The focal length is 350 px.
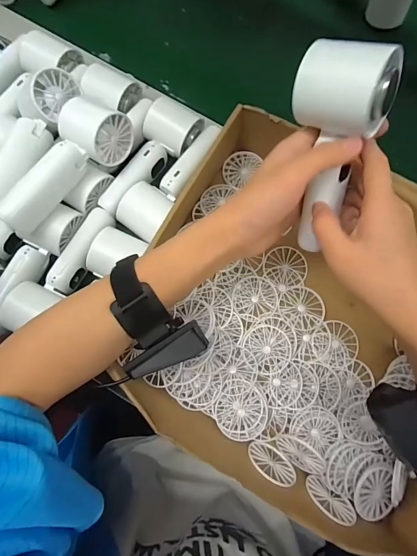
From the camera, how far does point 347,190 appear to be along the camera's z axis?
0.963ft

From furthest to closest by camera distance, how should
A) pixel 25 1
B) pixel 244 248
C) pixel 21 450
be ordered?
pixel 25 1
pixel 244 248
pixel 21 450

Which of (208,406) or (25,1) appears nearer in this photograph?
(208,406)

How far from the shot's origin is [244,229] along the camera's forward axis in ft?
0.877

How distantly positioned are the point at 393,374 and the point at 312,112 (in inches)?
10.84

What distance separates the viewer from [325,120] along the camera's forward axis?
0.234 meters

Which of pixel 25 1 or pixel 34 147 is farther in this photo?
pixel 25 1

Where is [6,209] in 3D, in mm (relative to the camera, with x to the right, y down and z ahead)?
(-188, -64, 323)

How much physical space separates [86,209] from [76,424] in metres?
0.297

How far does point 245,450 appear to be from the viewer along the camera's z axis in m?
0.334

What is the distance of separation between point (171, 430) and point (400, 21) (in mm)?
598

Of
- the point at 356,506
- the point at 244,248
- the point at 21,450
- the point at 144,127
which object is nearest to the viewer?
the point at 21,450

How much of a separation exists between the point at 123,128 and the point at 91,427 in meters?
0.399

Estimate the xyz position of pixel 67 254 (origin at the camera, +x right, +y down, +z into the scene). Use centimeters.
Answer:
(-14.9, -2.5, 36.7)

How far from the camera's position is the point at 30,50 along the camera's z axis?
417mm

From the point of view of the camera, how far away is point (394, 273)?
0.249m

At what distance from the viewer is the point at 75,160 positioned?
346 millimetres

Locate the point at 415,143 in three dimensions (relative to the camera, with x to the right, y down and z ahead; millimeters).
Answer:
(366, -238, 616)

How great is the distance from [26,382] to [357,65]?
30.4cm

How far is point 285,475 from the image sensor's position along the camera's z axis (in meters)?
0.328

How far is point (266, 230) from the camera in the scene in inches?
10.69

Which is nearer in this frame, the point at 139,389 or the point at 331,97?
the point at 331,97

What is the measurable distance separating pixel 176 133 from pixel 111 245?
6.12 inches
